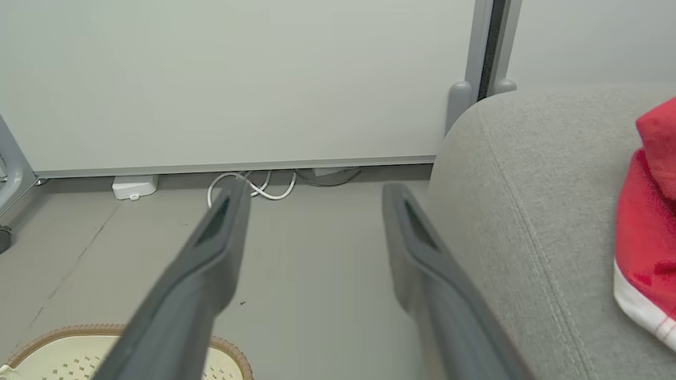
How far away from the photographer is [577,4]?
63.9 cm

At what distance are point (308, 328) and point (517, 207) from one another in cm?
40.3

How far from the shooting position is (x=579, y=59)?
27.46 inches

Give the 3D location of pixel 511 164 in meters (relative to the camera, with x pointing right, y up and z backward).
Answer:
(0.153, 0.023, -0.359)

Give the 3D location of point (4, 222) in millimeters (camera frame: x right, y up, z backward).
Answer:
(-738, -74, -833)

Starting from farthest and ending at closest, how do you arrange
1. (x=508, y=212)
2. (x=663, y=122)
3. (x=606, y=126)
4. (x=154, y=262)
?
(x=154, y=262)
(x=606, y=126)
(x=508, y=212)
(x=663, y=122)

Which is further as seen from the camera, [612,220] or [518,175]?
[518,175]

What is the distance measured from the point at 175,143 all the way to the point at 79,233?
0.907 ft

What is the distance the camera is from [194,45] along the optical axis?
26.80 inches

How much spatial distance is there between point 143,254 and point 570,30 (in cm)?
86.4

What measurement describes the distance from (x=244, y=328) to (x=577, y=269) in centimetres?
49.8

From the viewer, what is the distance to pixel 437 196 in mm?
484

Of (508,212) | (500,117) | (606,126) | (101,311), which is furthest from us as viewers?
(101,311)

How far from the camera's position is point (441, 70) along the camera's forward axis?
71.2cm

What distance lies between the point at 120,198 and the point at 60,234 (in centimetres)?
13.8

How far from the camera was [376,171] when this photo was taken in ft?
3.04

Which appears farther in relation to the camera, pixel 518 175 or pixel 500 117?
pixel 500 117

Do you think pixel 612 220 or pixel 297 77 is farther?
pixel 297 77

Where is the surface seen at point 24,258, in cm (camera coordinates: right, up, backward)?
(-62.2, -13.7, -75.5)

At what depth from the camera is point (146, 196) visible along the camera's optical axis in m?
0.89

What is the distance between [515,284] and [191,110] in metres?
0.67

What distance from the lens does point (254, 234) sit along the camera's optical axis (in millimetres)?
784

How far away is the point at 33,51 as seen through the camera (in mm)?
685
